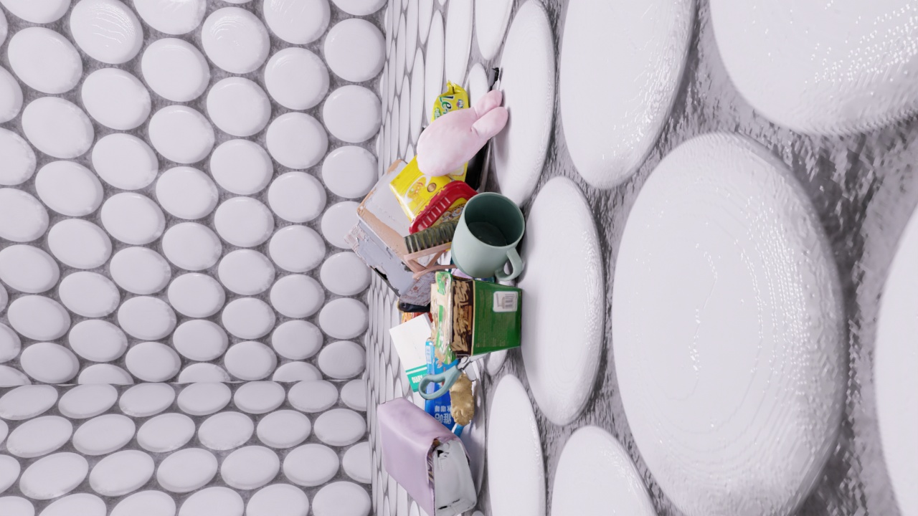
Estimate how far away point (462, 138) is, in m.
0.95
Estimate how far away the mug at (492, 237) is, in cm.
88.4
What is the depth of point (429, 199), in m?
0.99
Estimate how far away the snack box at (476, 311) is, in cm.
87.9
